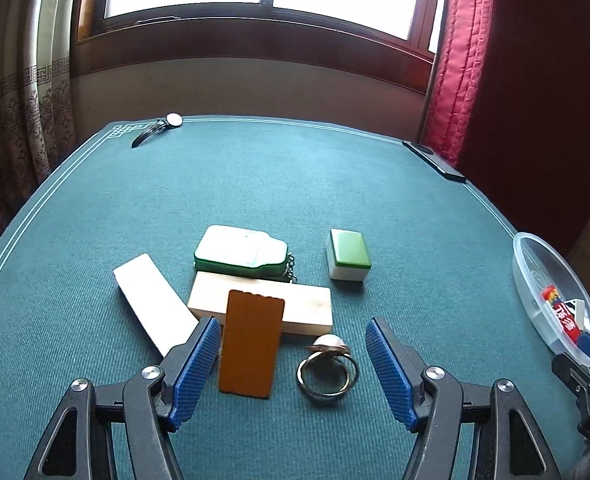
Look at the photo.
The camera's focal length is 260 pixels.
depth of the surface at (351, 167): 37 centimetres.
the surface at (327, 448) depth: 11 centimetres.
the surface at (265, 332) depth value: 13 centimetres.
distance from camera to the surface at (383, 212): 29 centimetres.
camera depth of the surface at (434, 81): 55 centimetres.
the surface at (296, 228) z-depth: 24 centimetres.
